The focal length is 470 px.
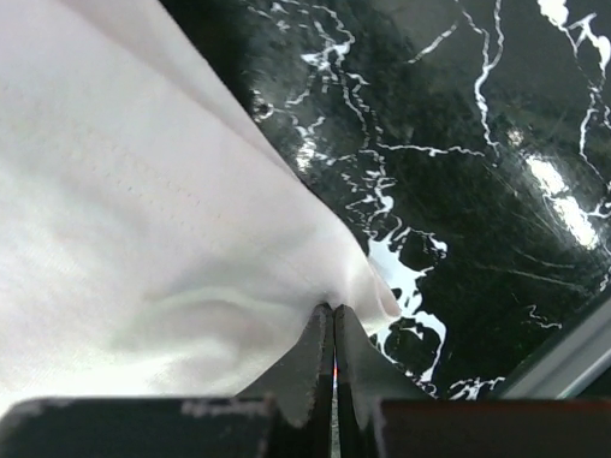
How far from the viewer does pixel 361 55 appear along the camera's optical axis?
12.1 centimetres

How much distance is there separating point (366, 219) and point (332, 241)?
0.01m

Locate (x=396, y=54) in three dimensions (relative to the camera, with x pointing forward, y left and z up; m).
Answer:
(0.124, -0.024, 0.045)

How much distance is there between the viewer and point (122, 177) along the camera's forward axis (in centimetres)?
11.8

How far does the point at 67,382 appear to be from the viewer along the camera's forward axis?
0.14 meters

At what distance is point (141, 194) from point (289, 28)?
54 mm

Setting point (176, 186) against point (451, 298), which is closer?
point (176, 186)

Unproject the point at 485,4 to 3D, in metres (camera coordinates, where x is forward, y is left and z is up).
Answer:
(0.124, -0.048, 0.059)

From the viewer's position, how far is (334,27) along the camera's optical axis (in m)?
0.12

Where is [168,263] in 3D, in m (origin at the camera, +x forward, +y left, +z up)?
(0.130, 0.037, -0.010)

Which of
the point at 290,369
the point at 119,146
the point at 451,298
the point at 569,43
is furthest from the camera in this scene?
the point at 451,298

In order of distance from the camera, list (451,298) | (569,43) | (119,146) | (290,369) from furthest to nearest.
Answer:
(451,298) > (569,43) > (119,146) > (290,369)

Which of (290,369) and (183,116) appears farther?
(183,116)

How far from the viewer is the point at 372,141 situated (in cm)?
13.2

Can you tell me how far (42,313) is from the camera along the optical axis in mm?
126

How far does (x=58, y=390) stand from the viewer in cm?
13.8

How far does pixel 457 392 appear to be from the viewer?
0.638 feet

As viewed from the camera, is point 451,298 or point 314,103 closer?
point 314,103

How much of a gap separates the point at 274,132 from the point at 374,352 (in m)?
0.06

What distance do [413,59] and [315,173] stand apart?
40mm

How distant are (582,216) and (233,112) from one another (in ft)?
0.44

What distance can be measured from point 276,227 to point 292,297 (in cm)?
2.4

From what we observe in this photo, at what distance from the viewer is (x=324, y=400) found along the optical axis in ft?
0.26
